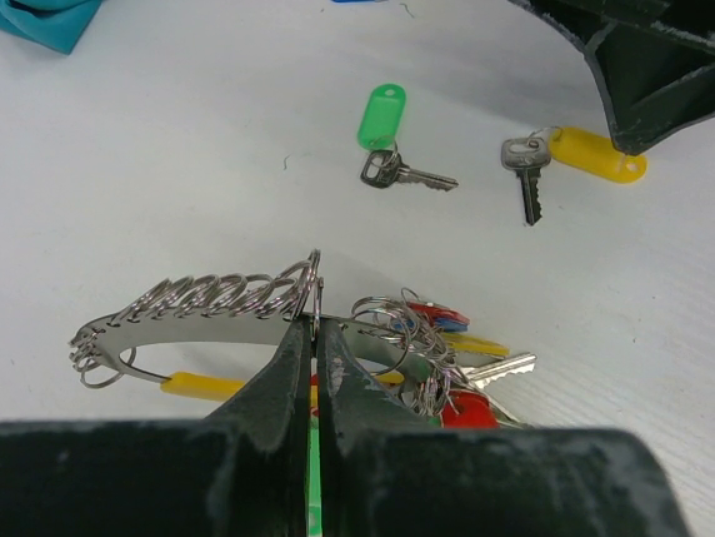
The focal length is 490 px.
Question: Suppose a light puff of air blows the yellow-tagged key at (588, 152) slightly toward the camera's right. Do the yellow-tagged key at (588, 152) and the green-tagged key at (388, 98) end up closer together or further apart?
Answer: Further apart

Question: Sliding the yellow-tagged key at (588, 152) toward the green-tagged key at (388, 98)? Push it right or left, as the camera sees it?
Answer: Left

